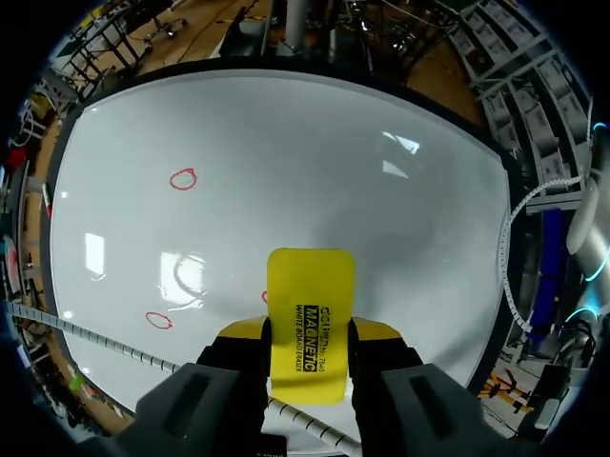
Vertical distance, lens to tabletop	18.7 cm
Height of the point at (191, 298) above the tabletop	0.0 cm
